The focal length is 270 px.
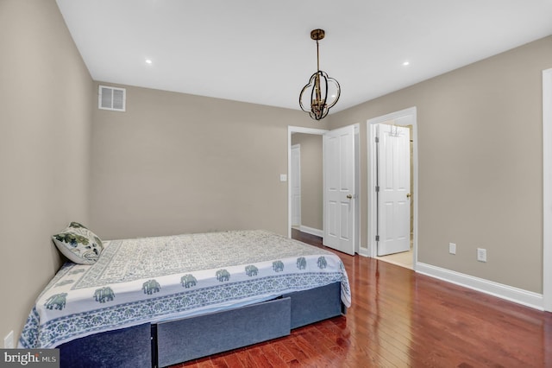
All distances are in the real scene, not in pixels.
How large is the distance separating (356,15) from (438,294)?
2.87 meters

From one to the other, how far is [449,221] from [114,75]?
14.8 feet

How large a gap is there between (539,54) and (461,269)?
232 centimetres

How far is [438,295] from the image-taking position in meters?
2.91

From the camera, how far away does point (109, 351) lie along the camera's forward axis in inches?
63.6

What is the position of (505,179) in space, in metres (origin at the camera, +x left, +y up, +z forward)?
(-2.38, 0.05, 2.81)

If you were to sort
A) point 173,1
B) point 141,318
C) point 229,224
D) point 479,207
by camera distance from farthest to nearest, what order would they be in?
point 229,224
point 479,207
point 173,1
point 141,318

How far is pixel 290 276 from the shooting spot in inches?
88.0

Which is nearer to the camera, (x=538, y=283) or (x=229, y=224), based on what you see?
(x=538, y=283)

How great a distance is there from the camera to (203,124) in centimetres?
415

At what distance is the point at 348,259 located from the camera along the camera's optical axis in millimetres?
4293

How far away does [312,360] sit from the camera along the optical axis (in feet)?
5.99

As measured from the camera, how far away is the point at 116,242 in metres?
2.98

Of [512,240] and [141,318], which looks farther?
[512,240]

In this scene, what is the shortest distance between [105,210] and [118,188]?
1.04ft

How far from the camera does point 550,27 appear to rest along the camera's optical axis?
7.84 ft

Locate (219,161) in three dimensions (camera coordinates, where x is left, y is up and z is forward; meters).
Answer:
(0.88, 0.36, 4.25)

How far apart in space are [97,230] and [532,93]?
5089 mm

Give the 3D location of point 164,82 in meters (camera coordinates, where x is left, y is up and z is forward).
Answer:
(1.48, 1.35, 3.62)

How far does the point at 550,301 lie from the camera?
2496 millimetres

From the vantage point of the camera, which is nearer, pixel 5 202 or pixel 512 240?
pixel 5 202

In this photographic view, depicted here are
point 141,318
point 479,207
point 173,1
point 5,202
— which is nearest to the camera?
point 5,202

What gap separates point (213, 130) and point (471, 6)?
3301 mm
